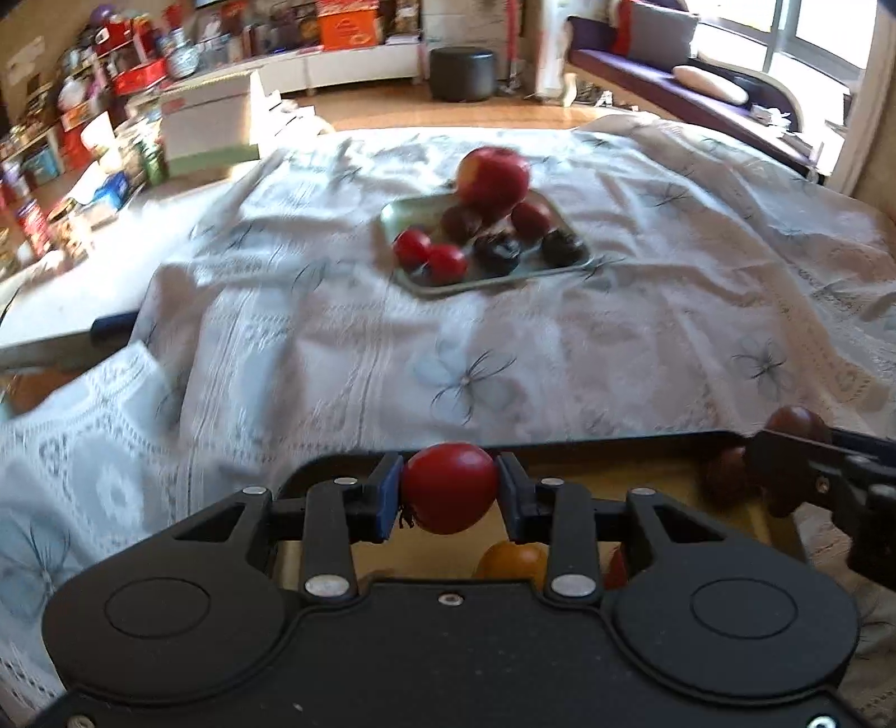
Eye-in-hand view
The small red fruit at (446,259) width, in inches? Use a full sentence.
Side to side, the width of the small red fruit at (446,259) is about 1.3 inches.
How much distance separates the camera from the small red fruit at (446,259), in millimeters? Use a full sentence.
The range from the camera to the small red fruit at (446,259) is 341 millimeters.
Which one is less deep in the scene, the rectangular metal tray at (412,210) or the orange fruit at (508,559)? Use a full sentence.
Comparing the rectangular metal tray at (412,210) with the orange fruit at (508,559), the nearer to the camera is the orange fruit.
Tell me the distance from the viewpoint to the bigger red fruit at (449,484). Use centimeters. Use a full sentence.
The bigger red fruit at (449,484) is at a depth of 13.0 centimeters.
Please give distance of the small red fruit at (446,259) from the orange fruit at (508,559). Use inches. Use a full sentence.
A straight line from the small red fruit at (446,259) to the orange fruit at (508,559) would be 9.6 inches long.
